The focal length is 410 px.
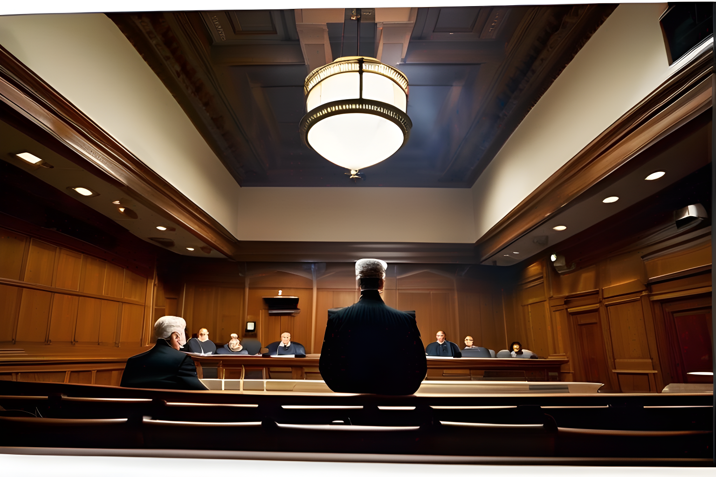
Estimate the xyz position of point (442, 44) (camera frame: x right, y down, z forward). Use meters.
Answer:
(0.84, -1.93, 4.05)

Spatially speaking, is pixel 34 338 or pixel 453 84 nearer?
pixel 34 338

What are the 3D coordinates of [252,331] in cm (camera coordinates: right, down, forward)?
(-175, 155, 677)

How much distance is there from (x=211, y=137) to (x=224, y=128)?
237mm

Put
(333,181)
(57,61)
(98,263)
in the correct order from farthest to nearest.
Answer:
1. (333,181)
2. (98,263)
3. (57,61)

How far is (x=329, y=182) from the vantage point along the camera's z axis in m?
5.82

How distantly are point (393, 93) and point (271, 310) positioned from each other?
434 cm

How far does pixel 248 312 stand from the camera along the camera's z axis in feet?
22.1

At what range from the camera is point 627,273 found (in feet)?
14.0

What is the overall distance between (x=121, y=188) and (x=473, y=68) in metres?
3.73

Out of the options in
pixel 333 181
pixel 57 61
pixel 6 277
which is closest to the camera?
pixel 57 61

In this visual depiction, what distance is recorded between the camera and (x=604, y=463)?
5.82ft

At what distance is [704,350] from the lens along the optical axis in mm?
3229

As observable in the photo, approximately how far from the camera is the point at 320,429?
71.9 inches

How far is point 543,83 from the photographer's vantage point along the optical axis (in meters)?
4.32

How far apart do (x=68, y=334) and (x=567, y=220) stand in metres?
5.44

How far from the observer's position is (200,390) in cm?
207

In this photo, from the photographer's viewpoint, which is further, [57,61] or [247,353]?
[247,353]

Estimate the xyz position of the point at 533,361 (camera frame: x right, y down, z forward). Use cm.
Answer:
(191, 134, 443)

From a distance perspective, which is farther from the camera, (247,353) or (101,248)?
(247,353)

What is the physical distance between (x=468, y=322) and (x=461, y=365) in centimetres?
191

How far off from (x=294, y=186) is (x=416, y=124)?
6.11 feet

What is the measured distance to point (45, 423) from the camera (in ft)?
6.23
